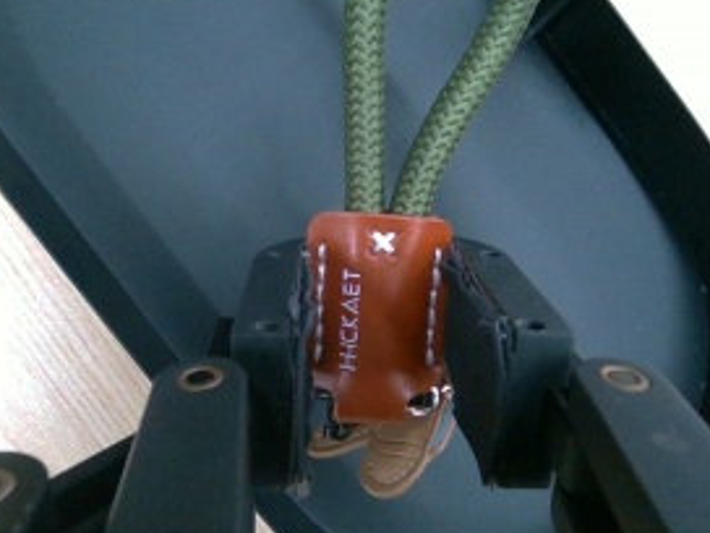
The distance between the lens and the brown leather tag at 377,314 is 8.8 cm.
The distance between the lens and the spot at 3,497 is 5.3 cm.
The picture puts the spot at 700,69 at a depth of 18.3 cm.
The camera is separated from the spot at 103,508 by 6.4 cm.
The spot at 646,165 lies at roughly 17.3 cm from the camera.
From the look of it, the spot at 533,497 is 18.0 cm from the camera.
